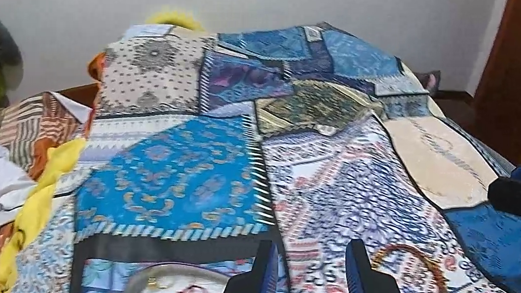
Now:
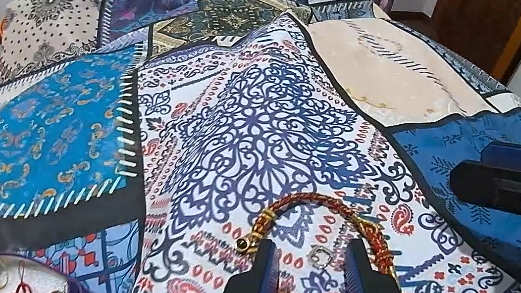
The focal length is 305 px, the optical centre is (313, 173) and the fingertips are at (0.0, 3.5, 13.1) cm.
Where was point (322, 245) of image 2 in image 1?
[408, 273]
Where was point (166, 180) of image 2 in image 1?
[301, 230]
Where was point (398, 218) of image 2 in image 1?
[448, 262]
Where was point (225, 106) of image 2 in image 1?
[346, 187]
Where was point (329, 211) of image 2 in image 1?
[411, 255]
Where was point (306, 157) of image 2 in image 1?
[398, 224]
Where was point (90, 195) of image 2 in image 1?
[238, 233]
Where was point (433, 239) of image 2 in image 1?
[466, 274]
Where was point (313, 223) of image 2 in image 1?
[403, 261]
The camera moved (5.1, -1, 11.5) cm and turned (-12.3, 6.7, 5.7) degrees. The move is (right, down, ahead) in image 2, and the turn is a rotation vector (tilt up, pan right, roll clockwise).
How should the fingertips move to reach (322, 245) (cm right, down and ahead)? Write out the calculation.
Match in image 1: (408, 273)
Lens distortion: too large to triangulate
Depth by eye ≈ 13.6 cm
Right of the camera = (x − centre x) × depth ÷ focal length = (322 − 313) × 13.6 ÷ 305 = 0.4 cm
Down from the camera = (y − centre y) × depth ÷ focal length = (245 − 173) × 13.6 ÷ 305 = 3.2 cm
Offset = (right, down, depth) − fingertips = (0.4, 3.2, 13.6) − (0.0, 3.5, 13.1) = (0.4, -0.3, 0.5) cm
Between the fingers? maybe
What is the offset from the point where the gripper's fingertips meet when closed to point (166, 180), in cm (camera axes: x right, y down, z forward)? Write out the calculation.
Match in image 1: (301, 230)
Lens distortion: too large to triangulate
Depth by eye ≈ 17.8 cm
Right of the camera ≈ -9.3 cm
Down from the camera ≈ 0.5 cm
Offset = (right, down, depth) − fingertips = (-9.3, 0.5, 17.8) − (0.0, 3.5, 13.1) = (-9.3, -3.0, 4.7) cm
Between the fingers? no
